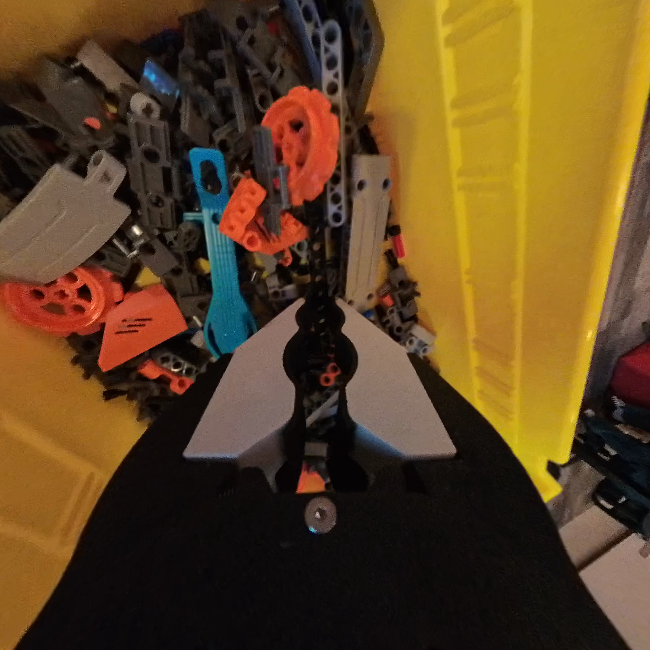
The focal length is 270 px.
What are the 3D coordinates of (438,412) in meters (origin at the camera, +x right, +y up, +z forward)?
(0.031, -0.024, 0.074)

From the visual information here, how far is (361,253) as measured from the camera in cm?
14.9

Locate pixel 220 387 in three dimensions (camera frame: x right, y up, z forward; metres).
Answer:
(-0.032, -0.019, 0.083)

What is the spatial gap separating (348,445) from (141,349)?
105mm

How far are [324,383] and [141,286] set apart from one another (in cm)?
11.1

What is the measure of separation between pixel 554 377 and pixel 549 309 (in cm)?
3.7

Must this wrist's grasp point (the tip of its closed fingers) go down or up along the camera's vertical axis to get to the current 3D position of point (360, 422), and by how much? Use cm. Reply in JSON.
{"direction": "down", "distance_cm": 3.9}

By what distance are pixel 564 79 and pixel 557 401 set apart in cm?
12.7

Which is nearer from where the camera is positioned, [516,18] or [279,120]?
[516,18]

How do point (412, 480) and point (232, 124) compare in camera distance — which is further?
point (232, 124)

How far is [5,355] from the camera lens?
0.104 metres

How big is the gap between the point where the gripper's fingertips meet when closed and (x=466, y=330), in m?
0.087

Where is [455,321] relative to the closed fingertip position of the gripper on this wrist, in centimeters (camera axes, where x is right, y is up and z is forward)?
(8.0, -1.1, 1.2)

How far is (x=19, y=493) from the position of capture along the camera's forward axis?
0.298 ft

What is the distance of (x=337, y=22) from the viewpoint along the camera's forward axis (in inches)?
4.27

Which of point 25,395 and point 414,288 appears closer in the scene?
point 25,395

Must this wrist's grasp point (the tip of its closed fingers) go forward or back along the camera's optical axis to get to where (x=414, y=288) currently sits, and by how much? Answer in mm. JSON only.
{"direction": "forward", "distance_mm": 26}

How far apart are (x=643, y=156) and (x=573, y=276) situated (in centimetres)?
186.5

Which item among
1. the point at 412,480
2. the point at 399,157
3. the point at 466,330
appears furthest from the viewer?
the point at 466,330

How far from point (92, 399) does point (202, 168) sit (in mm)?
118

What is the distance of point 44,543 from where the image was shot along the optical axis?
0.301 ft

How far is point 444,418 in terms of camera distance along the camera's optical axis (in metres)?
0.073

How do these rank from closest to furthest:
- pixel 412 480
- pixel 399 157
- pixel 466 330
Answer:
pixel 412 480 → pixel 399 157 → pixel 466 330

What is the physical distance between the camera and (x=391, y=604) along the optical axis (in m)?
0.040

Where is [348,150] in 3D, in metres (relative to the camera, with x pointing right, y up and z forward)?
(0.011, 0.081, 0.126)

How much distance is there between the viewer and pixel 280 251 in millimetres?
138

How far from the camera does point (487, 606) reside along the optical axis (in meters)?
0.040
